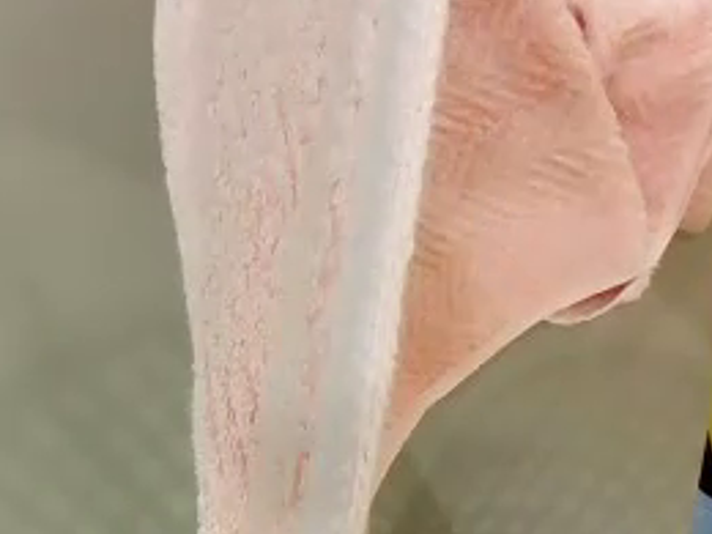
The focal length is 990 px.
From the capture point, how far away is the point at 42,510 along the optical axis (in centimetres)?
46.9

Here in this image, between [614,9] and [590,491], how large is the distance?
0.903 feet

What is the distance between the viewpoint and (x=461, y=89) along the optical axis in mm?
489

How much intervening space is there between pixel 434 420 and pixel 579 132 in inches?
6.79

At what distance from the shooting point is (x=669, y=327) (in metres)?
0.583

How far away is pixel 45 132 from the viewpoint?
462 millimetres

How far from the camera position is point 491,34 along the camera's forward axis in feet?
1.573

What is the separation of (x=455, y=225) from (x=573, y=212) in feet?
0.199

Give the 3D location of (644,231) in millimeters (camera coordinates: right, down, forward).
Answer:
(150, -21, 503)

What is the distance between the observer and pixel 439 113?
492mm

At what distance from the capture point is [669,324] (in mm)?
583

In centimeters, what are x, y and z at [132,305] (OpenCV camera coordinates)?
(-10.9, 1.8, 47.9)

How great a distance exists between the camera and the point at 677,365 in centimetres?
58.7

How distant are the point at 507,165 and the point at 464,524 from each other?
0.202 m

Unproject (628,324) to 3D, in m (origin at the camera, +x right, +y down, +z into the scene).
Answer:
(0.161, 0.030, 0.573)

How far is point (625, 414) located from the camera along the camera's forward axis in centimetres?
57.6
